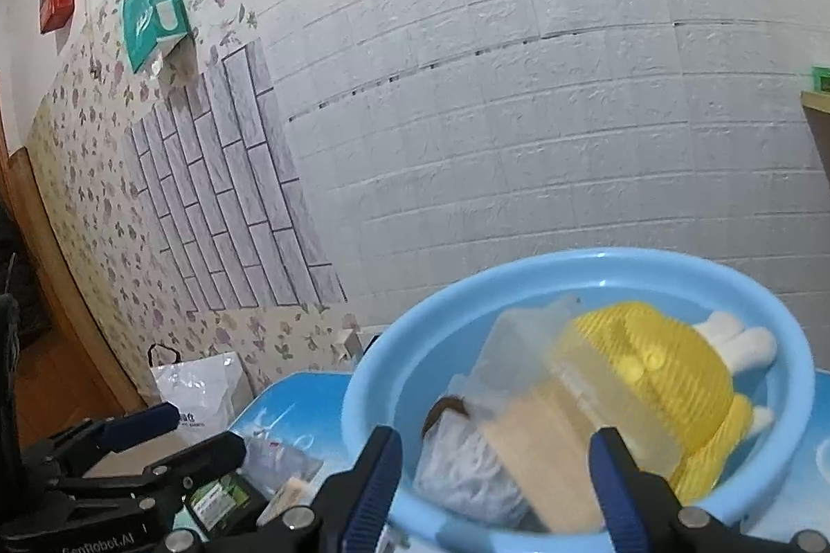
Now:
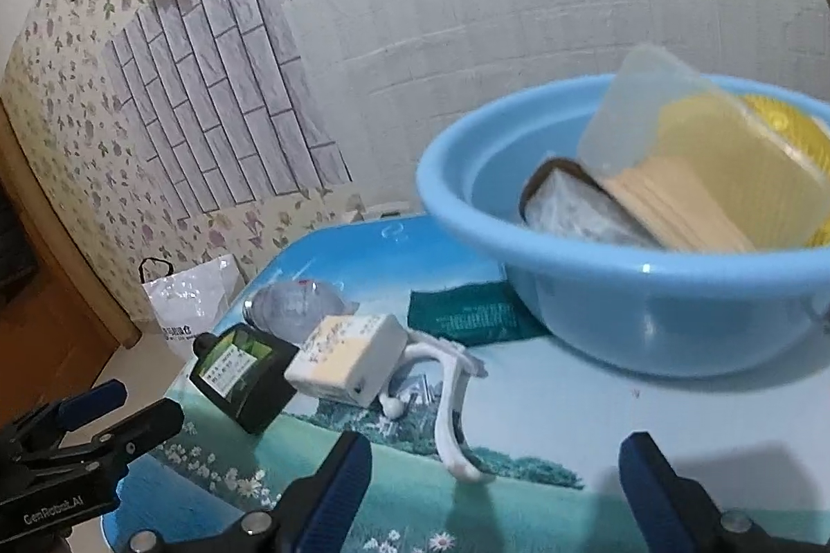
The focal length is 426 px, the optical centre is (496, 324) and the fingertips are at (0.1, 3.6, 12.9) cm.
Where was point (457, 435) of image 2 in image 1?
out of view
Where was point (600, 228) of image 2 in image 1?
[472, 471]
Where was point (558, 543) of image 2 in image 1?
out of view
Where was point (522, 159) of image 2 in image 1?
[457, 352]
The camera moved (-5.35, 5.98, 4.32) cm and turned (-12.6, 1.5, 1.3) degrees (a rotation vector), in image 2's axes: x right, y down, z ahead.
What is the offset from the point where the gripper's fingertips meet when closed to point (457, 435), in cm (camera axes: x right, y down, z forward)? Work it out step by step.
Same point in image 1: out of view, so can't triangulate
Estimated depth ≈ 19.3 cm
Right of the camera ≈ -1.8 cm
Down from the camera ≈ 5.2 cm
Offset = (right, down, depth) - fingertips = (-1.8, 5.2, 19.3) - (0.1, 3.6, 12.9) = (-1.9, 1.6, 6.4) cm
Between the fingers? no
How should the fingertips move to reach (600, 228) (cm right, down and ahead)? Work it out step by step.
Same point in image 1: (472, 471)
Lens distortion: too large to triangulate
Estimated depth ≈ 15.0 cm
Right of the camera ≈ 3.8 cm
Down from the camera ≈ -3.5 cm
Offset = (right, down, depth) - fingertips = (3.8, -3.5, 15.0) - (0.1, 3.6, 12.9) = (3.7, -7.1, 2.1) cm
Between the fingers? no
